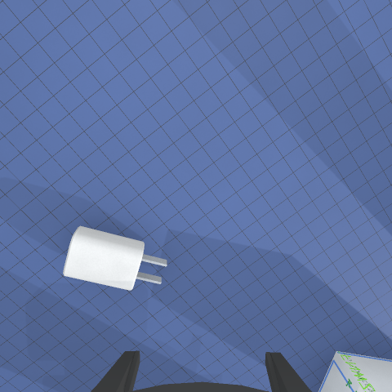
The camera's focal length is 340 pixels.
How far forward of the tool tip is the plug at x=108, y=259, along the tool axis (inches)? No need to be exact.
3
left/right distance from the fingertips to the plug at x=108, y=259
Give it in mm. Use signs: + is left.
55
